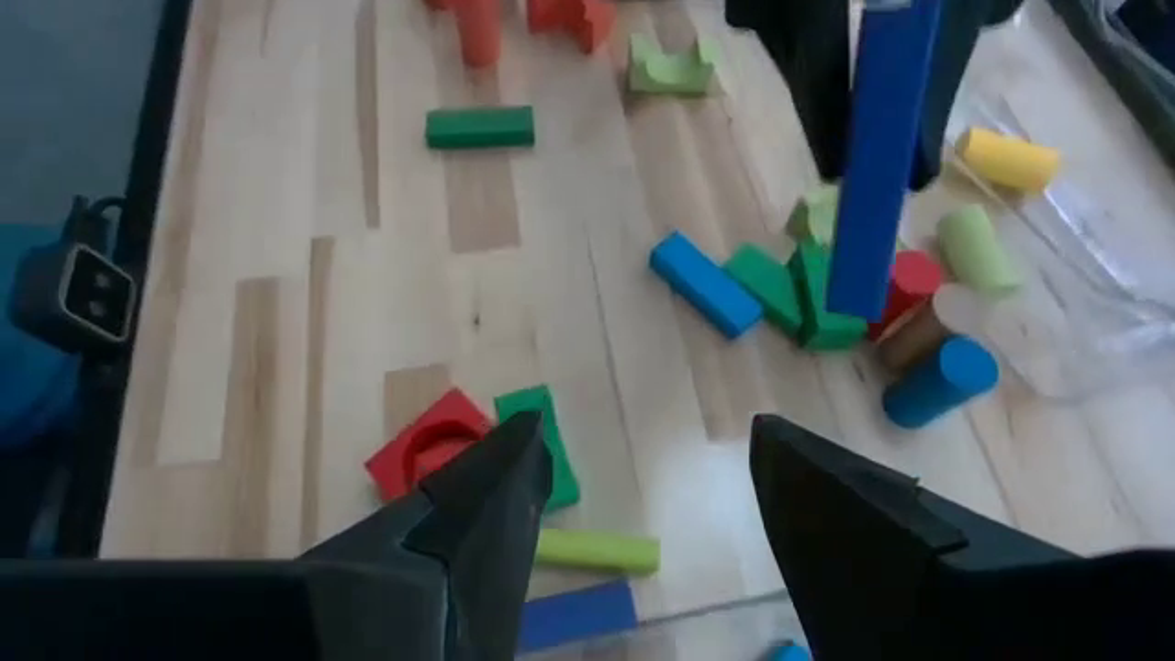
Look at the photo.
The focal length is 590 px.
Tip to tip, the yellow cylinder at x=1018, y=164 measures about seven centimetres.
The real-world width of the yellow cylinder at x=1018, y=164 is close to three centimetres.
The distance between the lens and the short blue block at x=694, y=276 is thirty-six centimetres.
